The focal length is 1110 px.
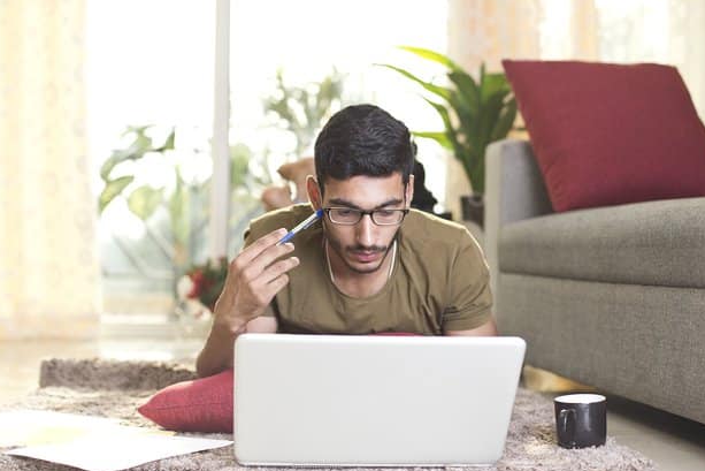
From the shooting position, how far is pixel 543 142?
313 cm

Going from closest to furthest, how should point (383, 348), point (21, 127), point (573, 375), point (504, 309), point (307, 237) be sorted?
point (383, 348), point (307, 237), point (573, 375), point (504, 309), point (21, 127)

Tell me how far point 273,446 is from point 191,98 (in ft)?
11.2

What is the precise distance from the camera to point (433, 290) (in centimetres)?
218

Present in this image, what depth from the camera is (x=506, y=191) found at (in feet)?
10.9

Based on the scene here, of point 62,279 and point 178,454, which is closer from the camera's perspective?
point 178,454

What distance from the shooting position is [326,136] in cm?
202

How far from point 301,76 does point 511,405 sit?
3406mm

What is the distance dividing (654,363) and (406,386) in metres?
0.78

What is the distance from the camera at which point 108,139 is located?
495 cm

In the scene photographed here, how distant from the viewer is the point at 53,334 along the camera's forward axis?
4.70 metres

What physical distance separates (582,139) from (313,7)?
227 centimetres

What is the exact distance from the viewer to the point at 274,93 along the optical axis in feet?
16.3

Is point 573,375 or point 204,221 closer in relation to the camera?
point 573,375

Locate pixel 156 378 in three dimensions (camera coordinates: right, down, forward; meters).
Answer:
(-0.51, 0.37, 2.91)

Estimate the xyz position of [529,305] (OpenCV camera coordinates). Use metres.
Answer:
(0.49, 0.19, 3.08)

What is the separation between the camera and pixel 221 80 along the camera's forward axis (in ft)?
16.2

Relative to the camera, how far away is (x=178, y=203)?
4980 millimetres

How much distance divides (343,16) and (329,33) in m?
0.10

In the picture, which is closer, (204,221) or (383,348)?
(383,348)

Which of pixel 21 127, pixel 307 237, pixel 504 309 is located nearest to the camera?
pixel 307 237

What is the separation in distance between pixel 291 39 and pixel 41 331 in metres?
1.69

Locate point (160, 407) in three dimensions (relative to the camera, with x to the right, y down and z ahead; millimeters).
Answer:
(-379, 338, 2191)
